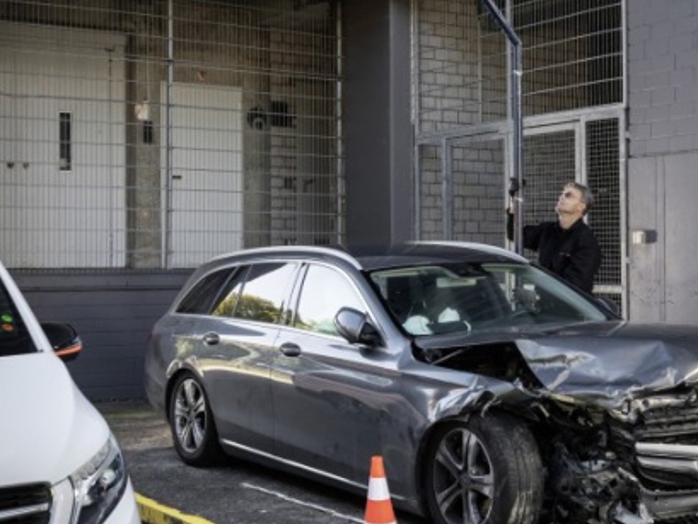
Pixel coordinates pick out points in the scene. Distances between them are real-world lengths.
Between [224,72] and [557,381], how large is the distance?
9.40m

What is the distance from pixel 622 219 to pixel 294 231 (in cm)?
492

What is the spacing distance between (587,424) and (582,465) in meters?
0.19

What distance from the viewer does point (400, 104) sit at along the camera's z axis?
43.5 feet

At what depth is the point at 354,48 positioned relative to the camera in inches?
544

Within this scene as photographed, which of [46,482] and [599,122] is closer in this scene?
[46,482]

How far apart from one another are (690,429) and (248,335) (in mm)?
3119

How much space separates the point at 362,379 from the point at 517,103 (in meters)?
3.87

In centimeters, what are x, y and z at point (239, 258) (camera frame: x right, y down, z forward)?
(-77, -2, 807)

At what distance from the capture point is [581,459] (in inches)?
211

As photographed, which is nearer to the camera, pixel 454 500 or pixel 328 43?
pixel 454 500

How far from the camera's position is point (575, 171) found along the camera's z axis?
436 inches

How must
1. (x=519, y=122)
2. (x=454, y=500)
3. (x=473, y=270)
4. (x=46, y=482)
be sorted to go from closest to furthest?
1. (x=46, y=482)
2. (x=454, y=500)
3. (x=473, y=270)
4. (x=519, y=122)

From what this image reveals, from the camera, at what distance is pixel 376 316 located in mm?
6386

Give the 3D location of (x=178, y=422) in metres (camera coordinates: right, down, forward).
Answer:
(-1.23, 1.16, 8.27)

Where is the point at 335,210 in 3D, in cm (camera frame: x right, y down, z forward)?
(-17, -63, 1418)

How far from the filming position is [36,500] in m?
3.64

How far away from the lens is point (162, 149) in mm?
13396

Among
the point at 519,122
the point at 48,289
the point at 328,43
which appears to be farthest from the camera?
the point at 328,43

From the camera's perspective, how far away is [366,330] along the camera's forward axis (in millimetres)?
6266

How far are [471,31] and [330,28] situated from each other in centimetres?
185

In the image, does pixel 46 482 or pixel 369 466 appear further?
pixel 369 466

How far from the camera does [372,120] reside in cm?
1352
